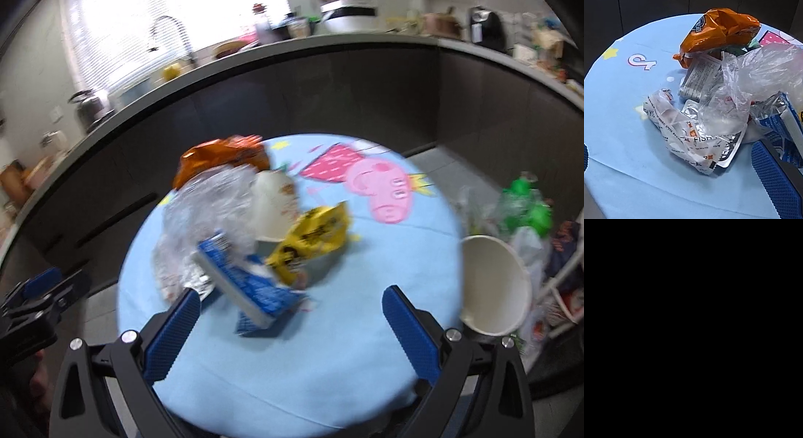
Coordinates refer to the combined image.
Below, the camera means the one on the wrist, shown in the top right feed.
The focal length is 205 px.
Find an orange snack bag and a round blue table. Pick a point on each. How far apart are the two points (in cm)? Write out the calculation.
Orange snack bag: pixel (720, 30), depth ≈ 25.9 cm
Round blue table: pixel (663, 197), depth ≈ 22.0 cm
Gap in the image plane ≈ 21.9 cm
Depth gap = 25.9 - 22.0 = 3.9 cm
Straight-line distance = √(gap in the image plane² + depth gap²) = √(21.9² + 3.9²) = 22.2 cm
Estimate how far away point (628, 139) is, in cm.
27.6
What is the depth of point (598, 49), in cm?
89.1
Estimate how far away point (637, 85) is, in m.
0.349
